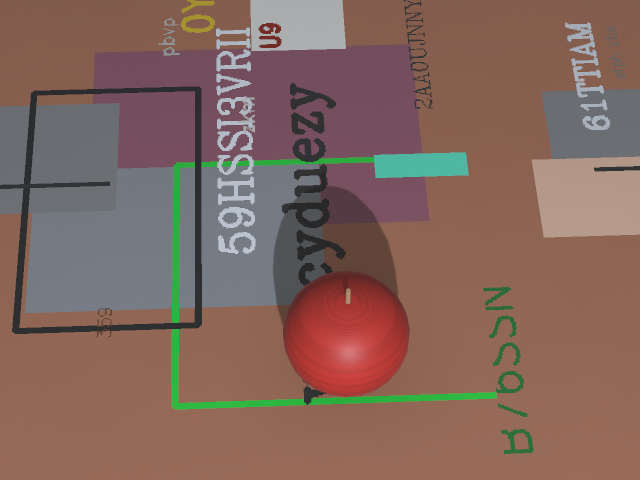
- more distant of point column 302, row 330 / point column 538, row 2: point column 538, row 2
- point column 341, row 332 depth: 0.751 metres
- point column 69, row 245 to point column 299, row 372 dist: 0.159 metres
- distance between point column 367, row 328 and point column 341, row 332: 0.013 metres
